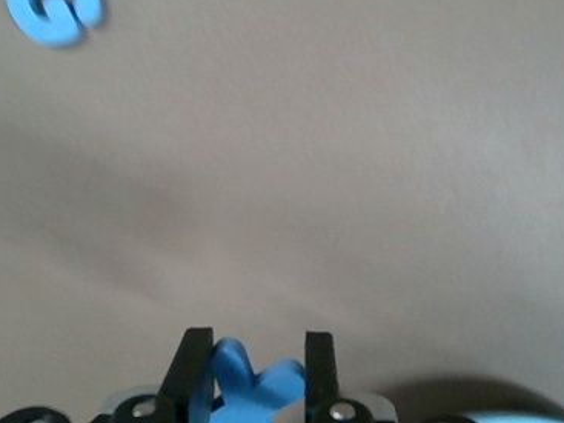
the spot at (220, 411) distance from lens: 6.2 in
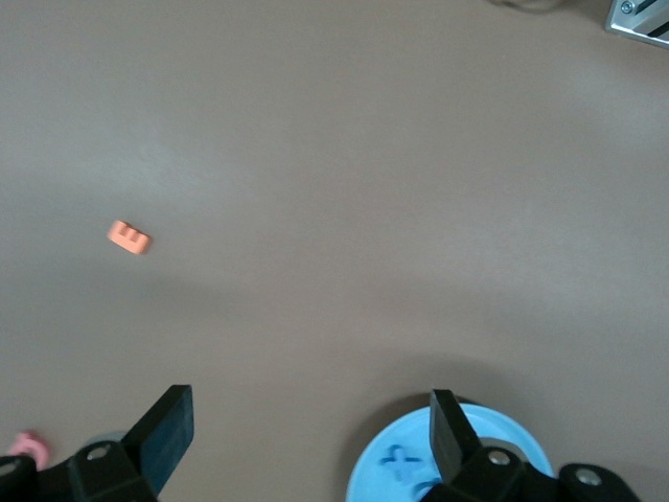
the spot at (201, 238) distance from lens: 15.2 in
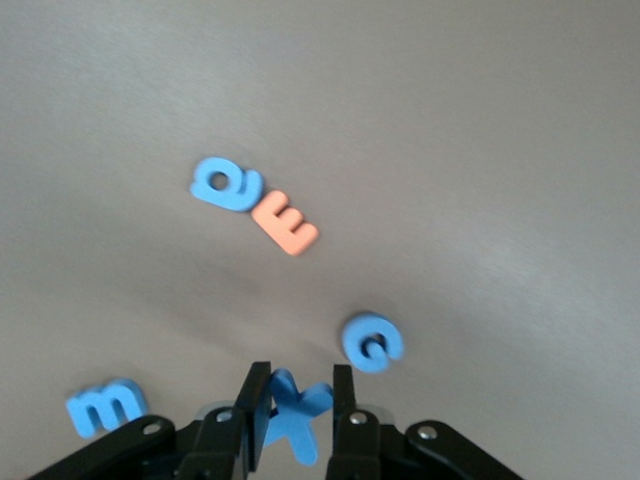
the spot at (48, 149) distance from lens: 8.1 in
